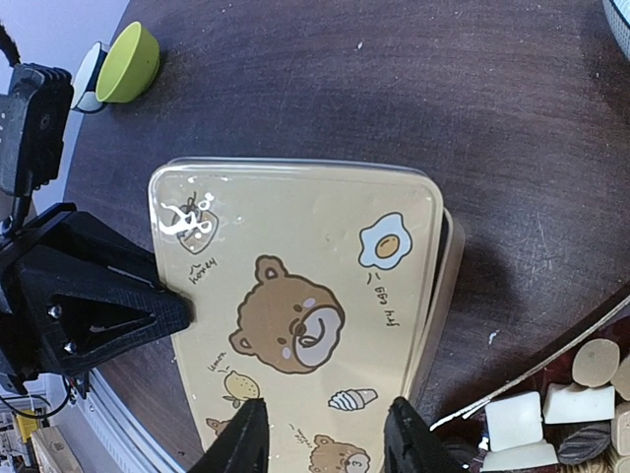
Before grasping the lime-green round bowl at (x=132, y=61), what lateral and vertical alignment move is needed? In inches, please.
8.6 in to the left, 5.7 in up.
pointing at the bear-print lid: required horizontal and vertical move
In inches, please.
0.3 in to the left, 1.1 in up.
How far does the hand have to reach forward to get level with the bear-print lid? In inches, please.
1.9 in.
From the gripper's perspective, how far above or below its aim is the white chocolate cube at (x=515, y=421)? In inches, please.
1.8 in down.
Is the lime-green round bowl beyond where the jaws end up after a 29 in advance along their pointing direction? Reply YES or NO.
NO.
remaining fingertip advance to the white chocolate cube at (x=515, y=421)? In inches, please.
0.6 in.
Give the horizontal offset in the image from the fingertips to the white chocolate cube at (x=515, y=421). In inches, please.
3.6 in to the right.
